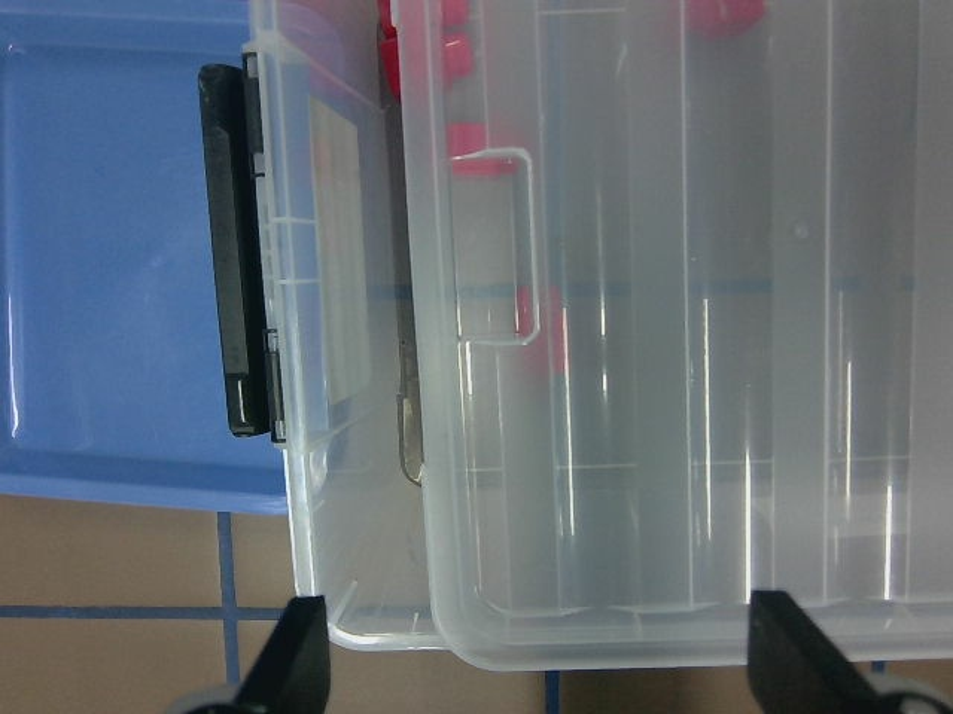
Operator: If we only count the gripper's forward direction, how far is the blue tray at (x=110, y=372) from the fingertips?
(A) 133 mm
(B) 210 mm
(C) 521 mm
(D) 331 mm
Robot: D
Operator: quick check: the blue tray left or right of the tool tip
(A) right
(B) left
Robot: B
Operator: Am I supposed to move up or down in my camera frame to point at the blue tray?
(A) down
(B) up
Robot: B
